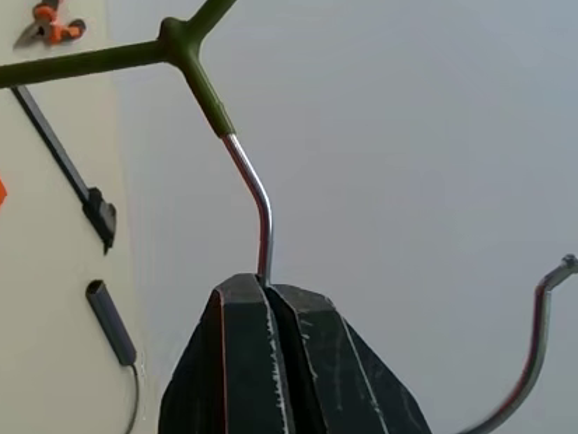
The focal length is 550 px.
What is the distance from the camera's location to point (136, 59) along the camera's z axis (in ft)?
0.349

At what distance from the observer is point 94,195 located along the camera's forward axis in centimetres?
55.5

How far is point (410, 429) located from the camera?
64 mm

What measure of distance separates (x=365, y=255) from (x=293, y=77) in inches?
8.91

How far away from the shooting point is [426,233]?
646mm

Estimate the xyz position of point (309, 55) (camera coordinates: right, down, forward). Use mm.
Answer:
(23, -190, 678)

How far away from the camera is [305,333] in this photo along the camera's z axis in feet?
0.235

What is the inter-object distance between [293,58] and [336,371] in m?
0.645

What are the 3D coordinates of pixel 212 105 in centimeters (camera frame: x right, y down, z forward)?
(-1.4, -2.0, 10.2)

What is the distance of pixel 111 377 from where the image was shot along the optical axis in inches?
22.21

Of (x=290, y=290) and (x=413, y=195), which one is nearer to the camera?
(x=290, y=290)

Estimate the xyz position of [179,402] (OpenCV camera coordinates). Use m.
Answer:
(-0.013, 0.022, 0.064)

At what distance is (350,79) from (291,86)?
0.225 feet

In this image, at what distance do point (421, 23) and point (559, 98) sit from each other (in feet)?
0.562

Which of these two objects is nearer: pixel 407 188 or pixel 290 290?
pixel 290 290

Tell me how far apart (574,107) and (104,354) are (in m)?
0.574

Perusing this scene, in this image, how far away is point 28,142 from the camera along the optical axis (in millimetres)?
473

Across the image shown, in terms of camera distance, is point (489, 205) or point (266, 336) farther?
point (489, 205)

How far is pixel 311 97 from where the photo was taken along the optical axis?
2.205 ft

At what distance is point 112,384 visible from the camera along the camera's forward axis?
22.23 inches

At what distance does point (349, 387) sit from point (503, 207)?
619mm
